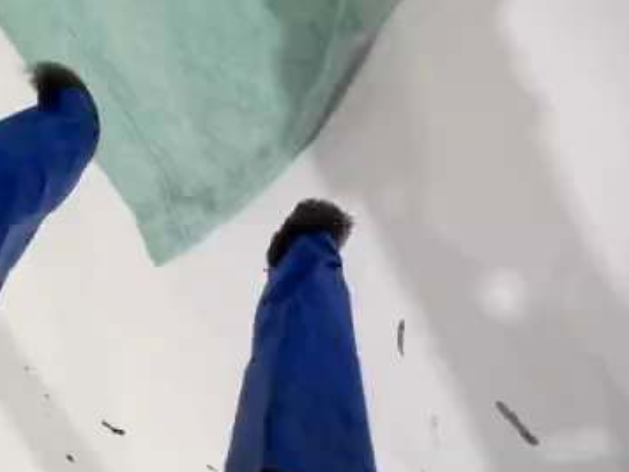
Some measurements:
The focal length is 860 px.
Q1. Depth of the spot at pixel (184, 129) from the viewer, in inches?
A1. It's about 11.2 inches away.

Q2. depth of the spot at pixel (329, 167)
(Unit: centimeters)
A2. Approximately 26.7 centimeters.

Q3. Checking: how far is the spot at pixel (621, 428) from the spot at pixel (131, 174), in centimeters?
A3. roughly 17.7 centimeters

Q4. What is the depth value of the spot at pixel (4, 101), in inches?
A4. Its depth is about 12.6 inches.

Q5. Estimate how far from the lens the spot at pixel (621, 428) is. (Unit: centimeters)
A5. Roughly 25.0 centimeters from the viewpoint.

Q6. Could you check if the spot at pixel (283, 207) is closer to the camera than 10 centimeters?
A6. no

